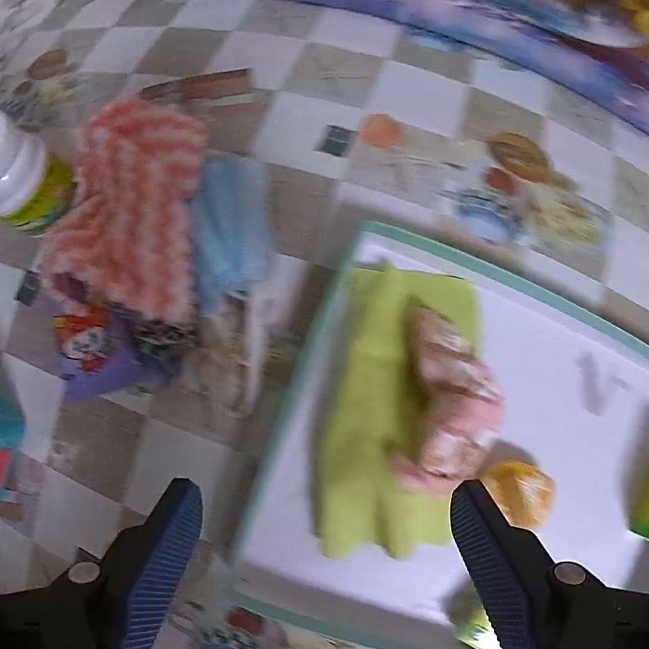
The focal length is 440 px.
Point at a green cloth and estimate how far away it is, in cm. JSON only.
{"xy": [379, 398], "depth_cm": 23.4}
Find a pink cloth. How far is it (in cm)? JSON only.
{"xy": [121, 240], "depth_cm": 21.0}
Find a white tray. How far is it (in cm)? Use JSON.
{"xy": [368, 597], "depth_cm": 24.9}
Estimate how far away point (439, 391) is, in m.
0.226
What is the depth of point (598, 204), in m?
0.271
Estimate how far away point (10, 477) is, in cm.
25.7
